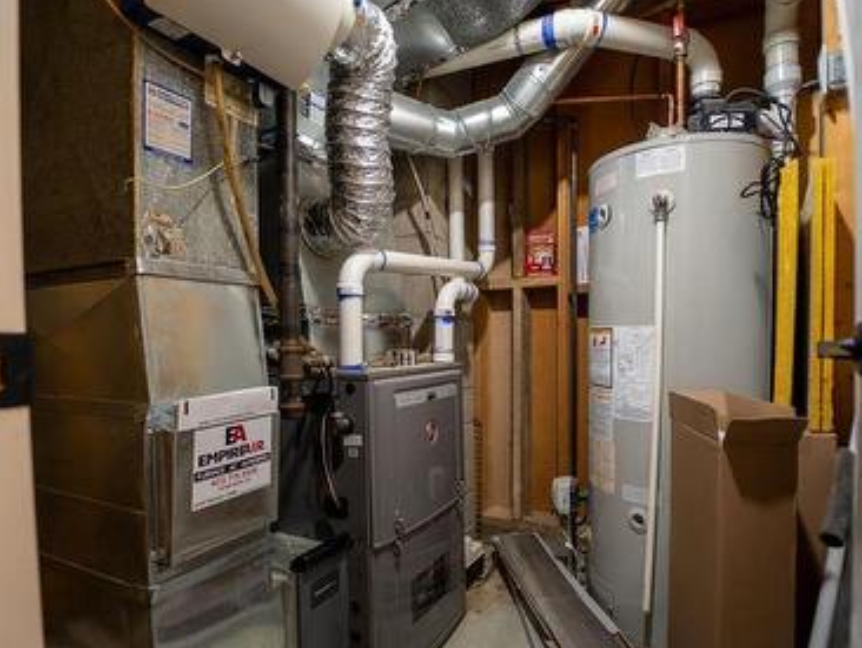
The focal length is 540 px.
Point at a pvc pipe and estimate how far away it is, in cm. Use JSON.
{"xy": [655, 394], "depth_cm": 144.4}
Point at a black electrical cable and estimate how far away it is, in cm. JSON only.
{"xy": [776, 159], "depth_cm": 147.1}
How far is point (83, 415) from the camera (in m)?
1.005
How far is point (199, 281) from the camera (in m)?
1.058
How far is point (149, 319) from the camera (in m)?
0.970
